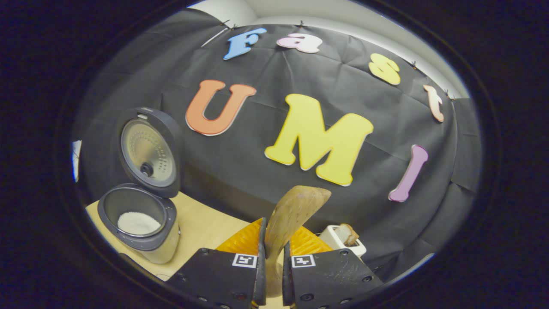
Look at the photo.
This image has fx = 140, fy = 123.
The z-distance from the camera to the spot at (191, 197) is 61.1 cm.
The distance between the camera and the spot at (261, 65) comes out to 49.7 cm.
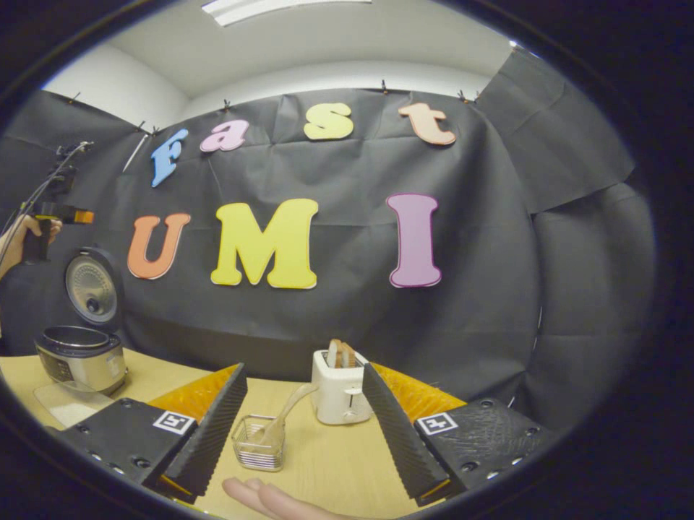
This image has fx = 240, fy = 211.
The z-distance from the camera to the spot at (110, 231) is 66.4 cm.
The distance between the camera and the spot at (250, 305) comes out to 64.3 cm.
